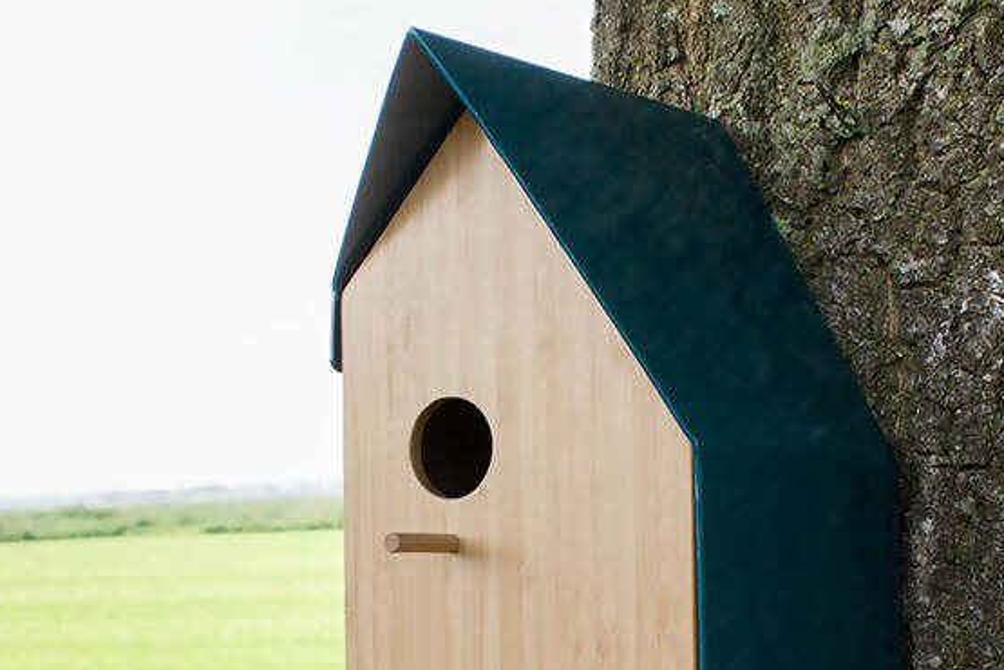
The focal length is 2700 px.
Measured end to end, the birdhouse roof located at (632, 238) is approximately 21.6 cm.
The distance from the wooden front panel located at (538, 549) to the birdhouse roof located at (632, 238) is 11.2 cm.
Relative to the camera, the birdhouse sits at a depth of 90.4 cm.
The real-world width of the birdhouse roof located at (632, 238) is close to 15.4 cm.
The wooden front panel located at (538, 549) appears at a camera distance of 91.7 cm.
